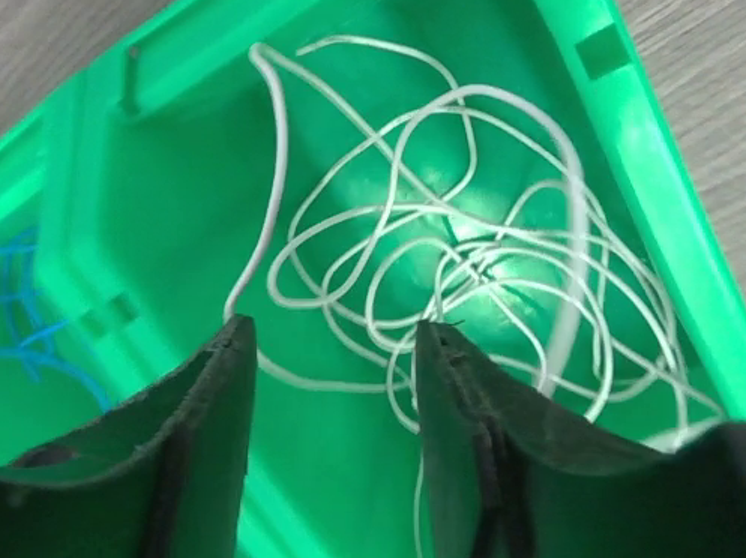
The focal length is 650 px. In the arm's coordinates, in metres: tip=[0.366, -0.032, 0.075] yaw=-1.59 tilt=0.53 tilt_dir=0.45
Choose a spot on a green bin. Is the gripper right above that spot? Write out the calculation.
Green bin: pixel (652, 188)
Going straight down, the gripper lands at: (396, 232)
Gap right in the image ≈ 0.057 m
Gap up in the image ≈ 0.043 m
Image right, in the arm's axes = (cos(yaw), sin(yaw)) = (cos(-1.59), sin(-1.59)) = (-0.019, -1.000)
Image up, in the arm's axes = (-sin(yaw), cos(yaw)) = (1.000, -0.019)
Move = gap right × image right + gap up × image up = 0.057 × (-0.019, -1.000) + 0.043 × (1.000, -0.019) = (0.042, -0.058) m
New position = tip + move = (0.366, -0.032) + (0.042, -0.058) = (0.408, -0.090) m
Distance to move = √(0.042² + (-0.058)²) = 0.072 m
Lined up (within 0.02 m)? 0.072 ≥ 0.02, so no
